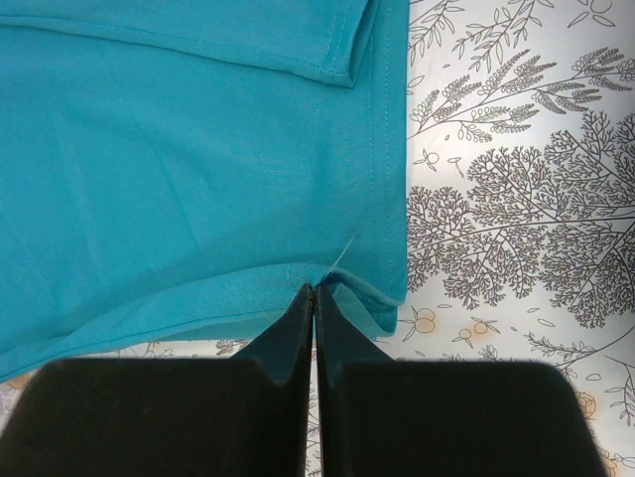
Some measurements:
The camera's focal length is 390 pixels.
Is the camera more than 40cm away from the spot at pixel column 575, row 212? nope
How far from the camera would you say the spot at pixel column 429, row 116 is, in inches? 7.9in
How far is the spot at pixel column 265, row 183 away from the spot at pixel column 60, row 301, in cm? 18.1cm
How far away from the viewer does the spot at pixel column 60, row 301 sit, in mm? 277mm
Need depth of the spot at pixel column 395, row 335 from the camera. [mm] 227mm
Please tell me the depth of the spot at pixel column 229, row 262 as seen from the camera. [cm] 24.0cm
